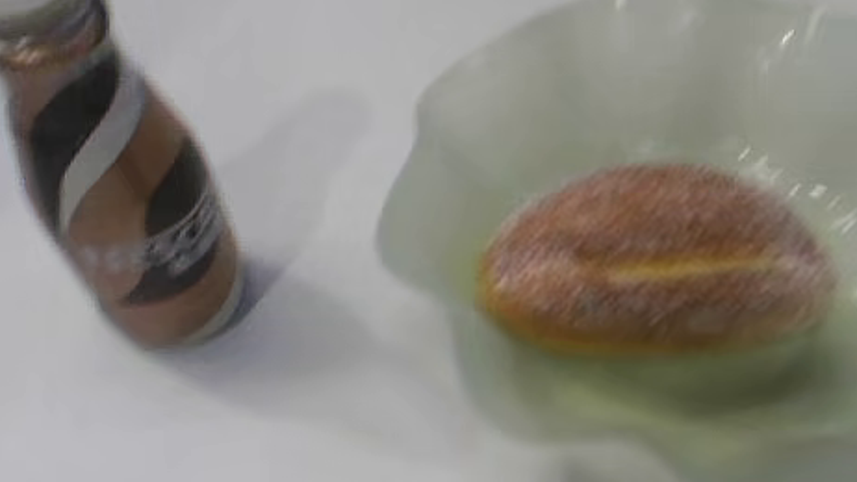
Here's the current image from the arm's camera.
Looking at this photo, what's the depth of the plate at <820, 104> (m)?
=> 0.343 meters.
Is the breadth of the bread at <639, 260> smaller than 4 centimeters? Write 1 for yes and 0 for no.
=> 0
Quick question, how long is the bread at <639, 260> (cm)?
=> 11.1 centimeters.
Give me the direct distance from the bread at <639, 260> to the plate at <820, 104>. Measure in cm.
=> 12.4 centimeters.
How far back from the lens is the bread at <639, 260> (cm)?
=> 28.0 centimeters.
